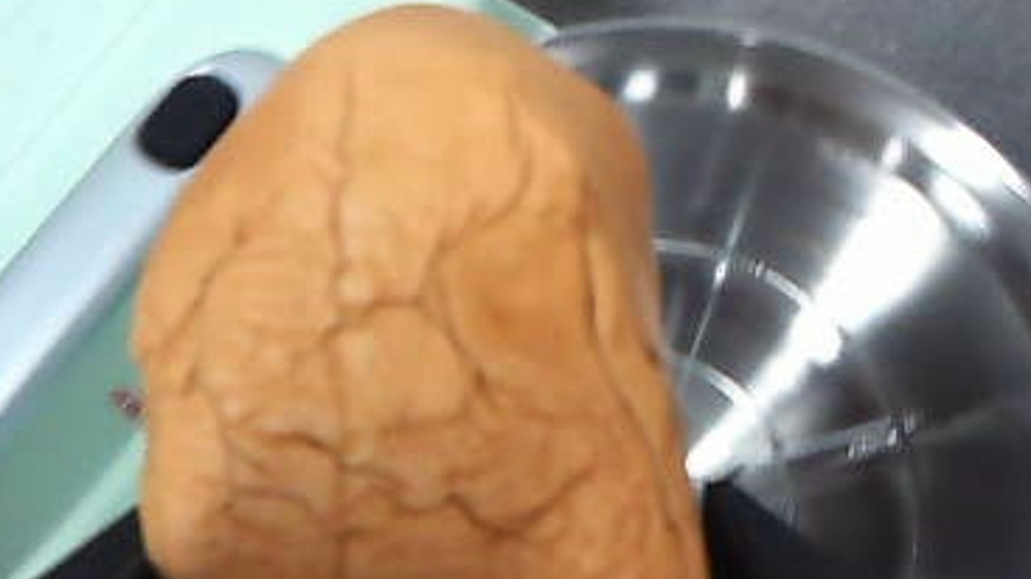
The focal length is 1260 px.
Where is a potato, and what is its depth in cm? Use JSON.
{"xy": [422, 470], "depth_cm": 10.2}
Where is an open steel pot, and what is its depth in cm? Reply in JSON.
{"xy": [911, 358], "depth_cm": 24.6}
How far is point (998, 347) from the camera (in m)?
0.23
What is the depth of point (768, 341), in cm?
26.5
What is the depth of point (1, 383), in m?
0.24
